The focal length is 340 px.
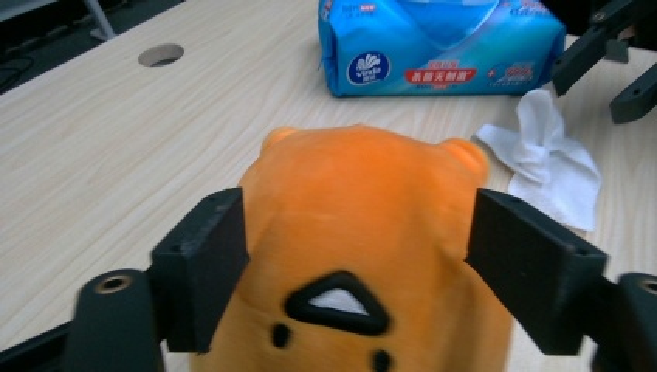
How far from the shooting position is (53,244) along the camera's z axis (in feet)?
0.73

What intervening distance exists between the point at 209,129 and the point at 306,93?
9.4 centimetres

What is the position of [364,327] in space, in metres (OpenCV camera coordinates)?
(0.010, 0.038, 0.089)

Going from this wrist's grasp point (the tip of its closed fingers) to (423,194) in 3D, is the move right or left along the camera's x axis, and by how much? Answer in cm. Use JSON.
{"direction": "right", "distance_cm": 2.5}

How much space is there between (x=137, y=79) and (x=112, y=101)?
37mm

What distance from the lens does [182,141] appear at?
0.919 ft

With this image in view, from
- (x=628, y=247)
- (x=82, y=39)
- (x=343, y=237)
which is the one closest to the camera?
(x=343, y=237)

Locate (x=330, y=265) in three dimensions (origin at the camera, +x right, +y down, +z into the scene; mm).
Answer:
(1, 23, 96)

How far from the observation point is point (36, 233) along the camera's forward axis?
0.745ft

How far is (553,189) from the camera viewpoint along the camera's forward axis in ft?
0.76

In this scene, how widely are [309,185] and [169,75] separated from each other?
0.30 metres

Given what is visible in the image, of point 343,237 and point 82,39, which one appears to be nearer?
point 343,237

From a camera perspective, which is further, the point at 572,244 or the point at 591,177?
the point at 591,177

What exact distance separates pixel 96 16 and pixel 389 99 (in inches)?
72.35

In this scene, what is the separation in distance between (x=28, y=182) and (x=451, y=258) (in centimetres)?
31.0

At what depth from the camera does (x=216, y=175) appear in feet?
0.84

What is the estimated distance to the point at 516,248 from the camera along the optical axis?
0.267 feet

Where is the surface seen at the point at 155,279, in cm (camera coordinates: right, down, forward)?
(-3.3, 1.8, 6.5)

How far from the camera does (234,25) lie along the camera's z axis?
0.41 m

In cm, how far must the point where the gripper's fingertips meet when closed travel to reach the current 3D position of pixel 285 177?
2.9

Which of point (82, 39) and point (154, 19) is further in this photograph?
point (82, 39)

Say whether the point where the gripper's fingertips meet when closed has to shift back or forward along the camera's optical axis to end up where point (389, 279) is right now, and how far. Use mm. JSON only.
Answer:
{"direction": "back", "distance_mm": 18}

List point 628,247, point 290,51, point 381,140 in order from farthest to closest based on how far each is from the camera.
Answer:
point 290,51 → point 628,247 → point 381,140

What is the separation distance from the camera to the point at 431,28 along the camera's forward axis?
265mm

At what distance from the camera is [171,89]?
328mm

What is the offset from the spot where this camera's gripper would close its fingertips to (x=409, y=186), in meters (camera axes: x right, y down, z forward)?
(0.020, -0.007, 0.010)

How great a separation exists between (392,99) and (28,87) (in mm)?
365
